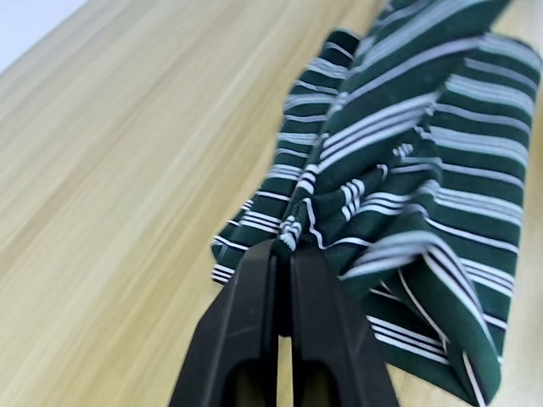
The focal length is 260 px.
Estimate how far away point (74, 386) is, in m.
0.168
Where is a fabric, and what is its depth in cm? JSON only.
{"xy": [396, 173], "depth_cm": 14.2}
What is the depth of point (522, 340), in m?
0.121
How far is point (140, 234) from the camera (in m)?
0.219
